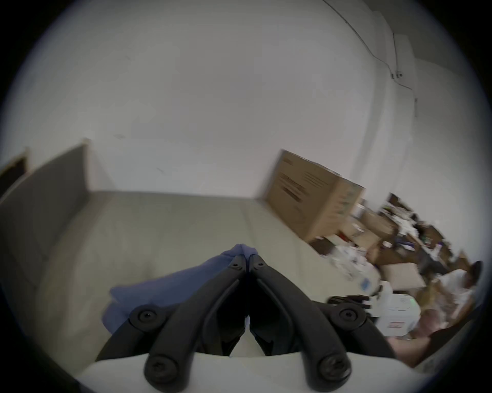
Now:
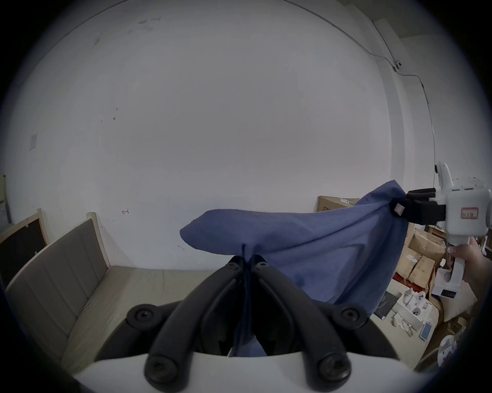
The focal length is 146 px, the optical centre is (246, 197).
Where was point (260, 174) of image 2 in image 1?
[238, 120]
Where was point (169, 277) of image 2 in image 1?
[147, 198]
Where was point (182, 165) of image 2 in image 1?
[178, 101]
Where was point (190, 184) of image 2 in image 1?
[180, 117]
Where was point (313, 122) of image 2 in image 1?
[291, 91]
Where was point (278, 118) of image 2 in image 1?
[263, 81]
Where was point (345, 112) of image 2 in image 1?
[323, 91]
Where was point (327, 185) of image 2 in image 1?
[292, 144]
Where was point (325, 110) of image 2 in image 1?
[305, 85]
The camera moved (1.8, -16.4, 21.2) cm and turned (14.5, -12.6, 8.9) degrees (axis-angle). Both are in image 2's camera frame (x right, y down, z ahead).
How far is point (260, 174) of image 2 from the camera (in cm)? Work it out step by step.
Same point in image 1: (238, 120)
Lens distortion: too large to triangulate
Depth by eye ≈ 82.3 cm
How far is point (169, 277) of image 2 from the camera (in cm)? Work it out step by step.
Same point in image 1: (147, 198)
Lens distortion: too large to triangulate
Depth by eye ≈ 71.3 cm
